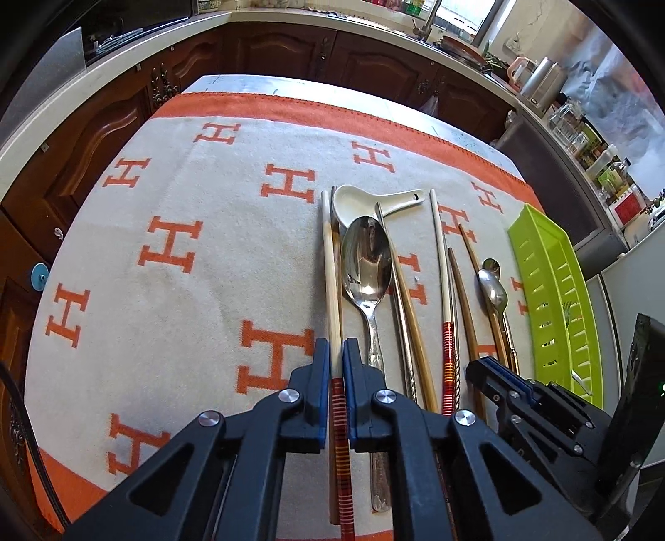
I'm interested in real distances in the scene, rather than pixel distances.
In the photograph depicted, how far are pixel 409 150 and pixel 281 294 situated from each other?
0.255 meters

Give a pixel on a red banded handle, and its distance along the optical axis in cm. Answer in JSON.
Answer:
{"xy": [330, 258], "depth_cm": 17.3}

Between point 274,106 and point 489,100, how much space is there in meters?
0.914

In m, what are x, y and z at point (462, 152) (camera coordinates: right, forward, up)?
(0.213, 0.336, 0.212)

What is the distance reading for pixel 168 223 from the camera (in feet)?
0.550

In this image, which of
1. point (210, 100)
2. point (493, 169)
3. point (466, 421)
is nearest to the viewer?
point (466, 421)

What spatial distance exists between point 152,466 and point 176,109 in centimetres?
37.6

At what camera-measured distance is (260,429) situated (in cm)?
6.2

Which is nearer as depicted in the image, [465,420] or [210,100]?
[465,420]

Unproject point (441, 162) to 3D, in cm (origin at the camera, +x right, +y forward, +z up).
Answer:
(15.1, 29.8, 16.4)

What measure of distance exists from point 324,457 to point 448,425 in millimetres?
94

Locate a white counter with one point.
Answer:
(290, 16)

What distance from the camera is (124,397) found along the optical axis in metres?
0.109

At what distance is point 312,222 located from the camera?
198 millimetres

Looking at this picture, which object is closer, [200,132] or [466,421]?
[466,421]

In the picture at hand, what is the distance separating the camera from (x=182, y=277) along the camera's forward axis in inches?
6.05

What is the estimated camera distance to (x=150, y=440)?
10.3 centimetres

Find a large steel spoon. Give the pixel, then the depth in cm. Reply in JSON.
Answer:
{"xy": [368, 261], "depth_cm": 17.2}

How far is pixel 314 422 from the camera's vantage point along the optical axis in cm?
7.2

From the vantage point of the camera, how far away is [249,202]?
0.193 metres

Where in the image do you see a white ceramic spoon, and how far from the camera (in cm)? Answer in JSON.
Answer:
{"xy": [361, 202], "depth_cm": 21.0}
